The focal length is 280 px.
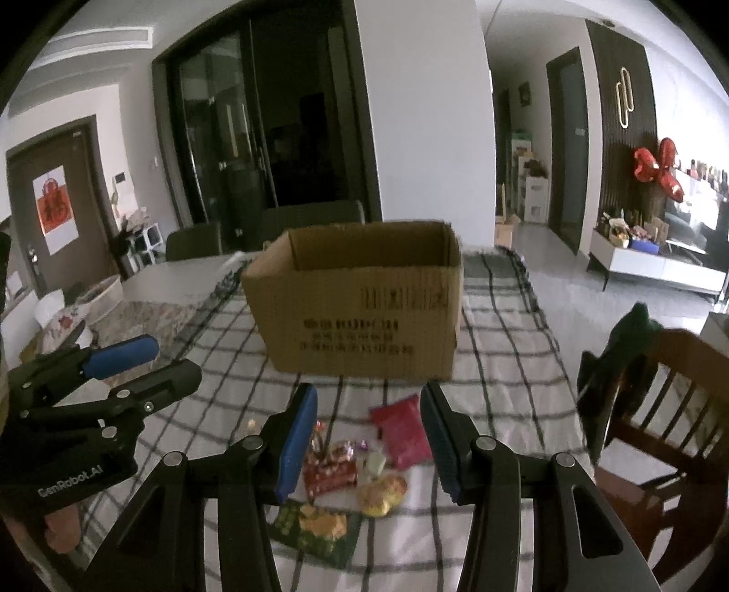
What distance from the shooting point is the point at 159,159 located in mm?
1402

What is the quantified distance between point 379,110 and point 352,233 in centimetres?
111.2

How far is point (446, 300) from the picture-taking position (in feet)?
0.824

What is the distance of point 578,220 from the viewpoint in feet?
6.921

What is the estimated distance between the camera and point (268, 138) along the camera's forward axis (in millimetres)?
1382

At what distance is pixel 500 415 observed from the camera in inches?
10.41

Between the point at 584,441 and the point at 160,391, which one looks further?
the point at 584,441

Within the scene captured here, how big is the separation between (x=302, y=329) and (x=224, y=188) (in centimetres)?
183.0

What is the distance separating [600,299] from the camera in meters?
1.539

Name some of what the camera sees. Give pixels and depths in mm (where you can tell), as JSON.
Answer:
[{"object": "yellow packet", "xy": [383, 494], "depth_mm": 203}, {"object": "red packet", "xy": [331, 472], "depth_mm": 225}, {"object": "pink packet", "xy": [403, 431], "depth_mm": 254}, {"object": "wooden chair", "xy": [656, 410]}, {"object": "green packet", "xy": [315, 528], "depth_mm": 182}]

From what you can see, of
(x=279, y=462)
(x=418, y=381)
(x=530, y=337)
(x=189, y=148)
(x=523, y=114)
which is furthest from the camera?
(x=523, y=114)

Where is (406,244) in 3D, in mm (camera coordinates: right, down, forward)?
(50, -93, 371)

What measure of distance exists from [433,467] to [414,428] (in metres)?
0.044

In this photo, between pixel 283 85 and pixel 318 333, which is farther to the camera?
pixel 283 85

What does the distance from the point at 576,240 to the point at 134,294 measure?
3.294m

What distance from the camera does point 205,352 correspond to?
0.418 meters

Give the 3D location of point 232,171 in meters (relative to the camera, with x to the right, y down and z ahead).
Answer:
(-0.903, -0.941, 1.529)

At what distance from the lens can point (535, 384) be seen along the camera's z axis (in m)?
0.288
